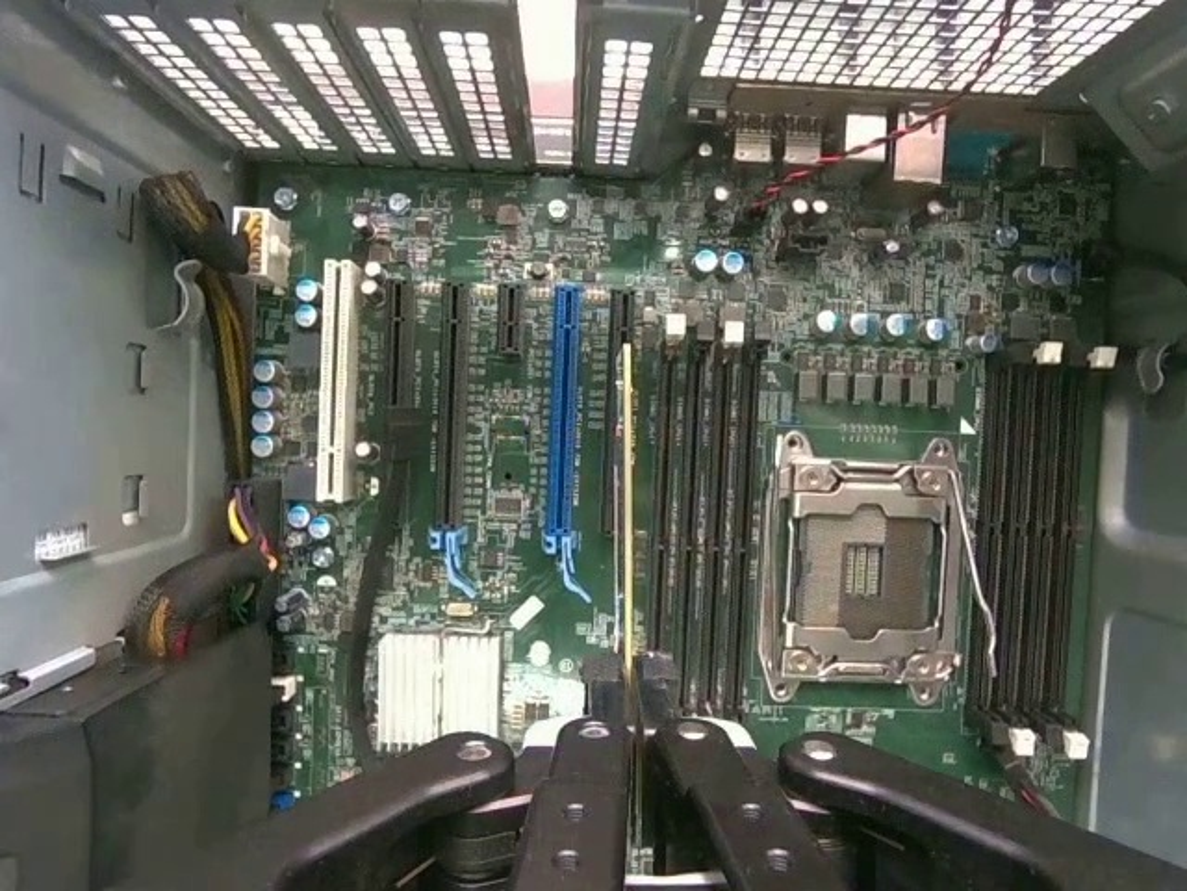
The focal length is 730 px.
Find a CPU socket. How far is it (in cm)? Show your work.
Position in the image: (859, 533)
Opposite edges: (857, 682), (863, 461)
Apparent span = sqrt((863 - 857)^2 + (682 - 461)^2) = 221 px
Real span ≈ 8.3 cm
Distance = focal length * real span / apparent span = 730 * 8.3 / 221 = 27.4 cm
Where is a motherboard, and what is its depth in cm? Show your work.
Position in the image: (664, 416)
Opposite edges: (255, 464), (1093, 485)
Apparent span = sqrt((1093 - 255)^2 + (485 - 464)^2) = 838 px
Real span ≈ 31.9 cm
Distance = focal length * real span / apparent span = 730 * 31.9 / 838 = 27.8 cm
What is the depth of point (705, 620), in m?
0.274
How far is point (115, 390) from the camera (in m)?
0.202
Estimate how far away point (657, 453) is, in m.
0.274
